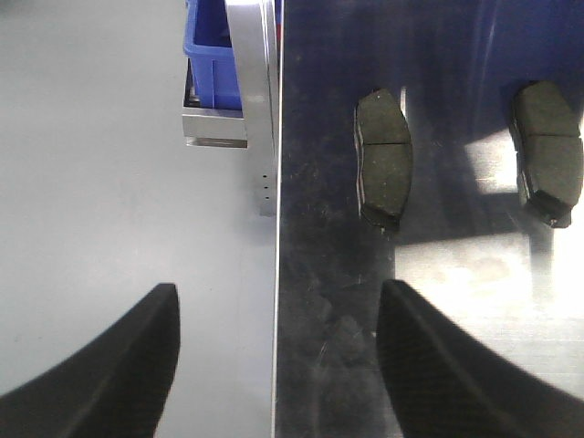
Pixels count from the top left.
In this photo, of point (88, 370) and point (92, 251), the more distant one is point (92, 251).
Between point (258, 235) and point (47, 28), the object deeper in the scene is point (47, 28).
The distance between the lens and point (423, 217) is 283 millimetres.
